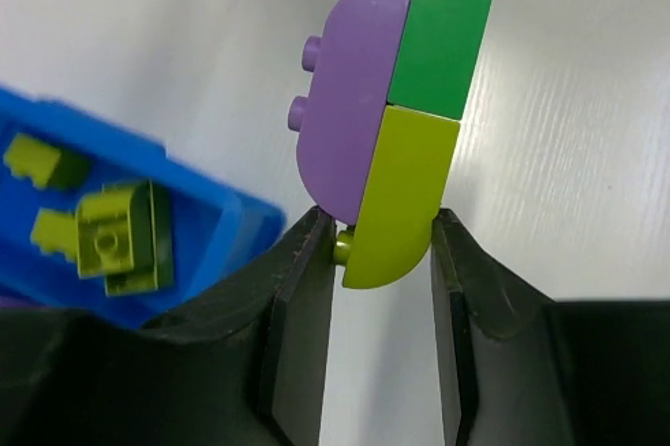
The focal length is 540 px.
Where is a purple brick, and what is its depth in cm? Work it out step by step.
Pixel: (352, 59)
Opposite edges: (311, 83), (385, 101)
Span in pixels = sqrt((385 - 311)^2 + (101 - 83)^2) = 76 px
Actual span ≈ 1.9 cm
Depth = focal length * actual span / span in pixels = 540 * 1.9 / 76 = 13.5 cm
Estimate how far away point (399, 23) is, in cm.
12.8
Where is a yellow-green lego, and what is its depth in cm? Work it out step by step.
Pixel: (57, 168)
Opposite edges: (38, 187), (52, 146)
Span in pixels = sqrt((52 - 38)^2 + (187 - 146)^2) = 43 px
Actual span ≈ 2.5 cm
Depth = focal length * actual span / span in pixels = 540 * 2.5 / 43 = 31.4 cm
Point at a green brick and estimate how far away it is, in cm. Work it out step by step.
Pixel: (446, 21)
Opposite edges: (402, 39), (477, 57)
Span in pixels = sqrt((477 - 402)^2 + (57 - 39)^2) = 77 px
Actual span ≈ 1.8 cm
Depth = focal length * actual span / span in pixels = 540 * 1.8 / 77 = 12.6 cm
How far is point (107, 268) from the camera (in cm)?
28.2
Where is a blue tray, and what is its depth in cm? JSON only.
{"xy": [221, 225], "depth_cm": 24.4}
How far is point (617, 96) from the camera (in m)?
0.324
